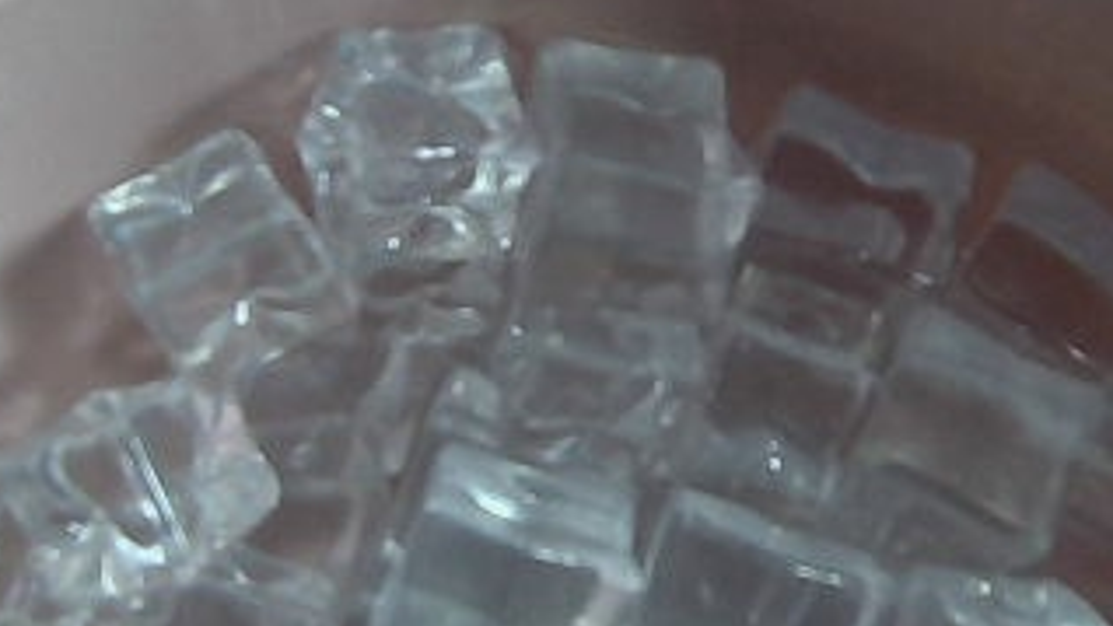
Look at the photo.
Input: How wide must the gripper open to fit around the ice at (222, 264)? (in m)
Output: approximately 0.020 meters
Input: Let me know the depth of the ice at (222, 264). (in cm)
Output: approximately 17.0 centimeters
